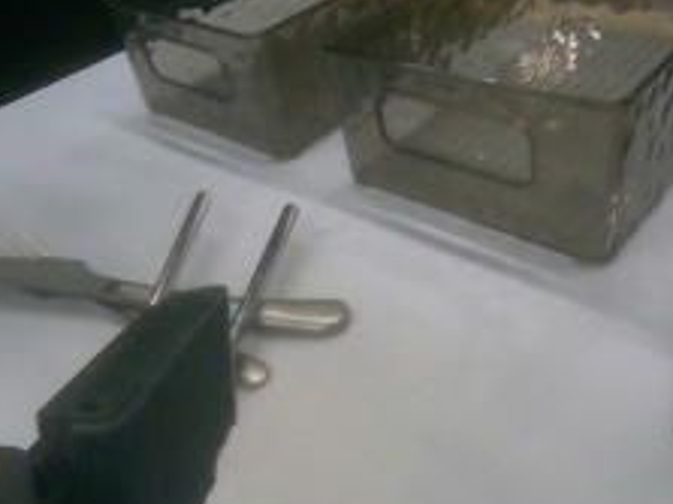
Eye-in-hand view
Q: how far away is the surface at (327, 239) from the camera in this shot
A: approximately 32.6 centimeters
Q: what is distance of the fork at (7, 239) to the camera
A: approximately 38.0 centimeters
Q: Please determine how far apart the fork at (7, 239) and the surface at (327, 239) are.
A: approximately 18.5 centimeters
